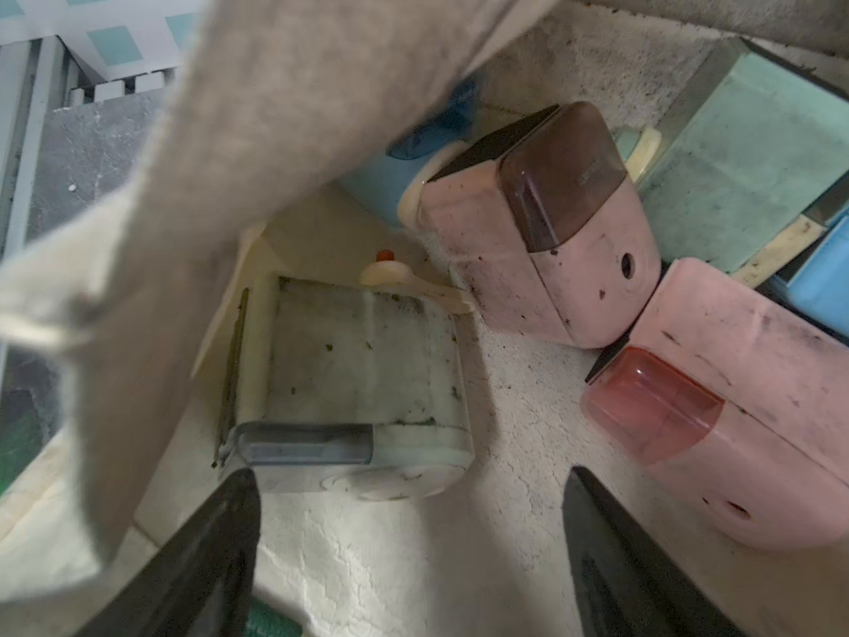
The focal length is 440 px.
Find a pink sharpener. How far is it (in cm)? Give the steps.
Pixel: (731, 397)
Edges: (689, 503), (805, 321)
Apparent size = √((805 - 689)² + (503 - 321)²) = 216 px
Actual size ≈ 7.2 cm
Distance from the camera = focal length · actual size / apparent size = 440 · 7.2 / 216 = 14.7 cm
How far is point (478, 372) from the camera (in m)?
0.208
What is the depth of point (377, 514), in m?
0.178
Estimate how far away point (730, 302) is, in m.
0.157
